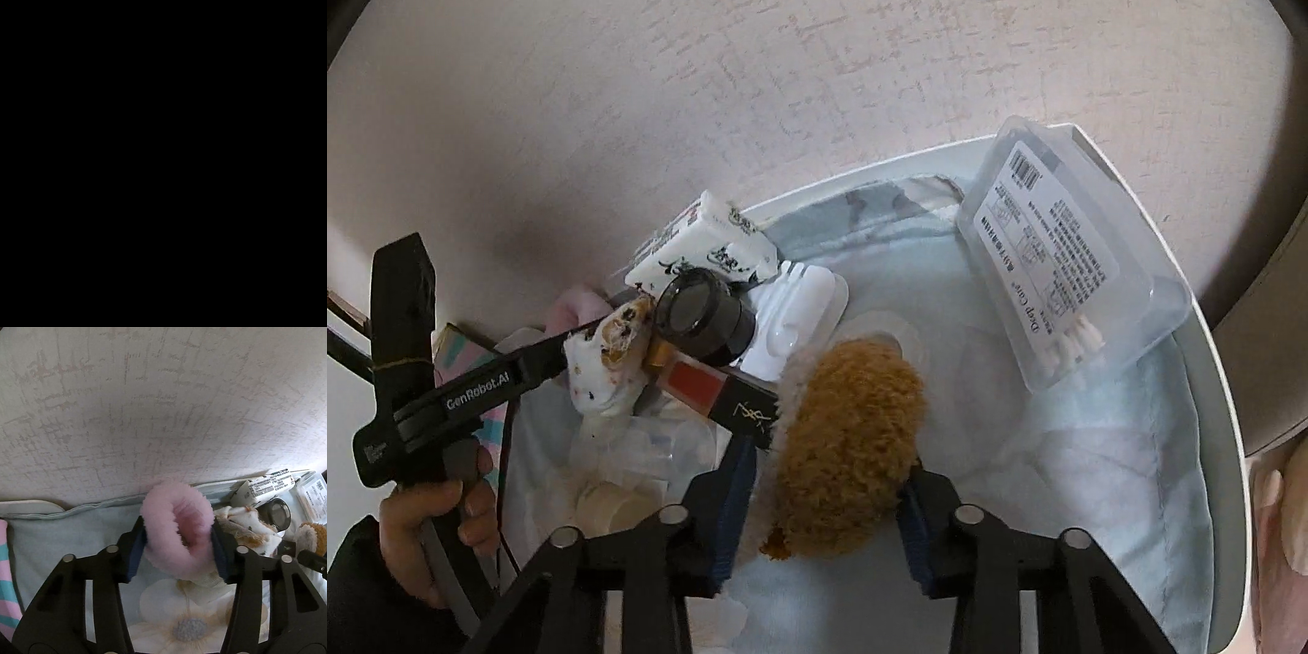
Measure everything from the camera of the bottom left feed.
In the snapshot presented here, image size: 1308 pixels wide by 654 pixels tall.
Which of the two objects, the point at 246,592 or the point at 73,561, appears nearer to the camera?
the point at 246,592

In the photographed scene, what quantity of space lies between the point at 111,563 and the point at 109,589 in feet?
0.056

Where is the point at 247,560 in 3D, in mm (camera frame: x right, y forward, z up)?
(40, 61, -34)

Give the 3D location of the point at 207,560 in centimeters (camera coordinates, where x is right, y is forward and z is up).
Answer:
(2.8, 9.4, -4.7)

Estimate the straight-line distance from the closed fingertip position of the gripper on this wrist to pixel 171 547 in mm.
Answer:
34

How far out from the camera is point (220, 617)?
96mm

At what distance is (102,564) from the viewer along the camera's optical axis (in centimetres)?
6.4

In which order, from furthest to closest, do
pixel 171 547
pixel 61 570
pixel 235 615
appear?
pixel 171 547
pixel 61 570
pixel 235 615

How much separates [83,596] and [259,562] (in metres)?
0.085

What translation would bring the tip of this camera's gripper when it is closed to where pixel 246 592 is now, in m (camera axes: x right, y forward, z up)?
(0.019, -0.086, -0.006)

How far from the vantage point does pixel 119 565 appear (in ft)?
0.218

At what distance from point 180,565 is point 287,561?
0.220 feet

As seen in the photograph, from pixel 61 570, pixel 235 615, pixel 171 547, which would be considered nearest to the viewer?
pixel 235 615

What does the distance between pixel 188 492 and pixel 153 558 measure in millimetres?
53

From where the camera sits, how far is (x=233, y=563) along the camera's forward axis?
6.4 centimetres

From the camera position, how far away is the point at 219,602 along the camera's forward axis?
10.4 centimetres

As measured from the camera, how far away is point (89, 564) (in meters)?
0.067

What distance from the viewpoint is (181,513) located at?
11.0 cm

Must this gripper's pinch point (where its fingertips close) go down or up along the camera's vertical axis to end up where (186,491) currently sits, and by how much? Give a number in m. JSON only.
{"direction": "up", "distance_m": 0.033}

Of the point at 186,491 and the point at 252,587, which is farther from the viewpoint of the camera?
the point at 186,491

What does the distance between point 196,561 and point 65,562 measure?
82 mm

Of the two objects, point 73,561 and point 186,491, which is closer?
point 73,561

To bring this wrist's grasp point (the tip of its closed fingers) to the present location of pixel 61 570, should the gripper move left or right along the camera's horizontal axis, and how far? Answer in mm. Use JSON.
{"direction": "left", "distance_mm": 64}

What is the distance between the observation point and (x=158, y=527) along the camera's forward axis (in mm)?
99

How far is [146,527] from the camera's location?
100 millimetres

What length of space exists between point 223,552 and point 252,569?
2.1 centimetres

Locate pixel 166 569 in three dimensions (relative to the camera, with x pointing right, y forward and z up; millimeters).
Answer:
(1, 99, -55)
